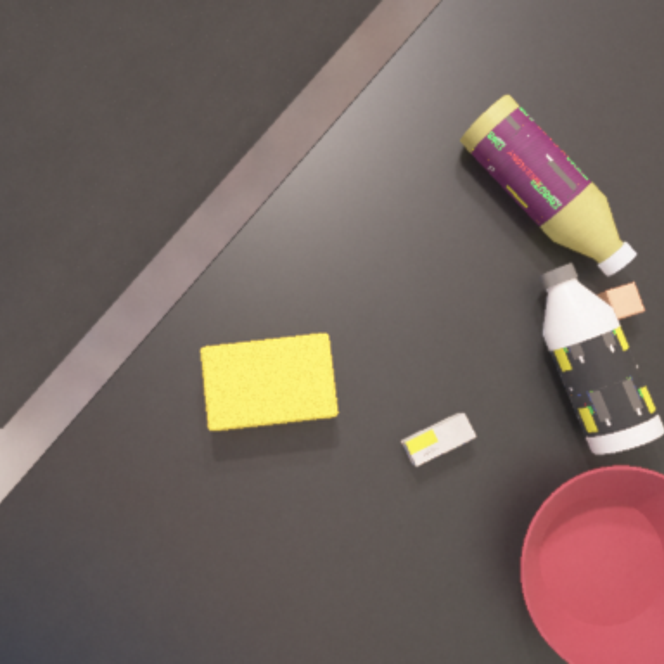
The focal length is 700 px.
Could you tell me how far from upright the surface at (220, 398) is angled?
90°
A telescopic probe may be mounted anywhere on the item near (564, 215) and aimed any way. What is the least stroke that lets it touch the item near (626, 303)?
1.3 cm
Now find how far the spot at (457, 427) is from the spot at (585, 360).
12.1 cm
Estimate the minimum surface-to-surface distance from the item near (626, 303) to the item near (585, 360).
0.6 cm
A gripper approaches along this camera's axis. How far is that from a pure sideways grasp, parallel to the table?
83°
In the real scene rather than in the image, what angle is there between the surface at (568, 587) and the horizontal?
0°
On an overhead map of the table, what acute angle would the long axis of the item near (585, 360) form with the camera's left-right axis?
69°
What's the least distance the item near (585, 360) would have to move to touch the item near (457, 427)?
9.0 cm
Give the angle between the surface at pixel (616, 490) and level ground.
53°
